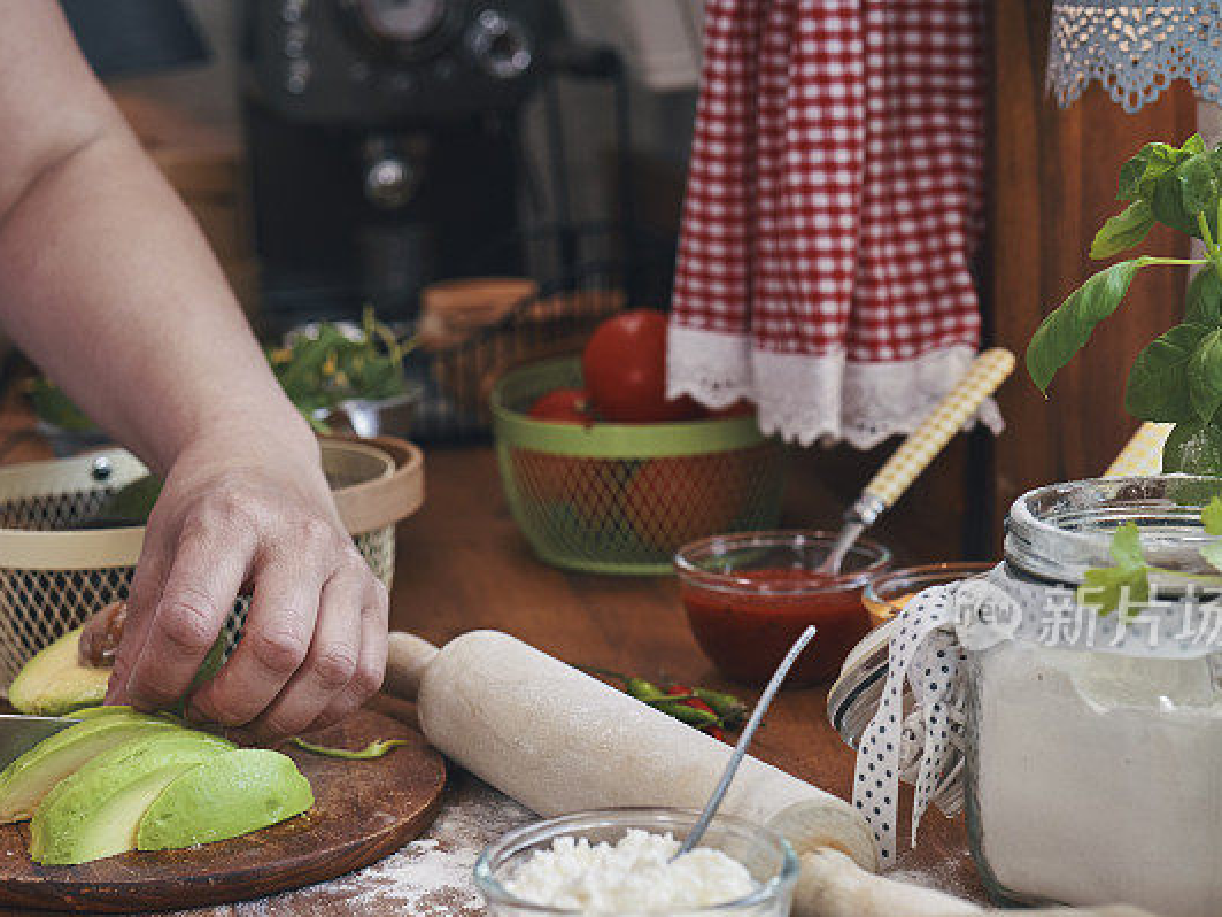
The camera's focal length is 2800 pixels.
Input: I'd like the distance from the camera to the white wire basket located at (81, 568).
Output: 1205mm
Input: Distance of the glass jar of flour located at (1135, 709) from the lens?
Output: 878mm
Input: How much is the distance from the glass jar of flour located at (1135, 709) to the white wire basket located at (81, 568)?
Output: 508mm
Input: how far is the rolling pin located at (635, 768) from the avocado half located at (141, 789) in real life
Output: 179mm
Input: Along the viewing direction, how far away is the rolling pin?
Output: 998mm
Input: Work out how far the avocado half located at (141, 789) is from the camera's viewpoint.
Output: 1010mm
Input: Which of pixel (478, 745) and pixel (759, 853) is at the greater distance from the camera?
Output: pixel (478, 745)
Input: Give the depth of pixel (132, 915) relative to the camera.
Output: 990mm
